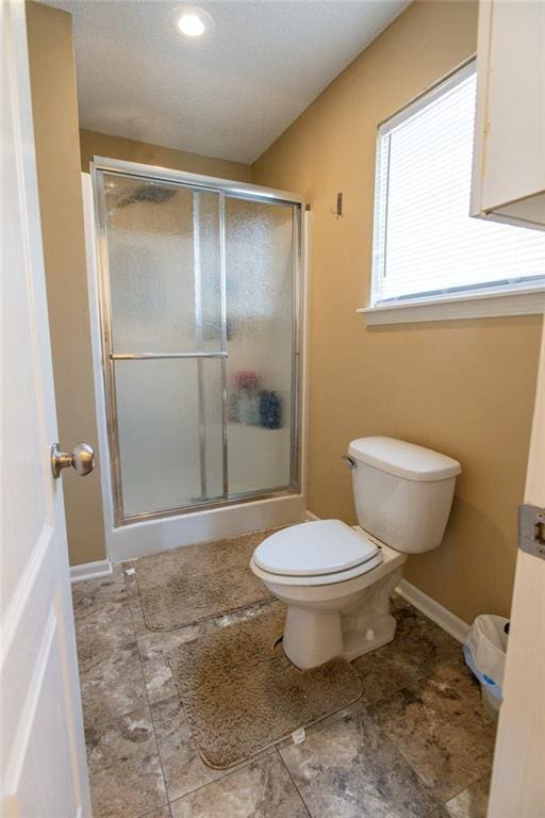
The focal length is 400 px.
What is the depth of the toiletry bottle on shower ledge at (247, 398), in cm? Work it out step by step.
Opposite edges: (247, 371), (247, 425)
Real size ≈ 33.1 cm
Apparent size = 425 − 371 = 54 px
Depth = focal length × real size ÷ apparent size = 400 × 33.1 ÷ 54 = 245.2 cm
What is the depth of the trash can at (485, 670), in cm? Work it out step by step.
Opposite edges: (501, 617), (492, 711)
Real size ≈ 29.3 cm
Apparent size = √((501 − 492)² + (711 − 617)²) = 94 px
Depth = focal length × real size ÷ apparent size = 400 × 29.3 ÷ 94 = 124.7 cm
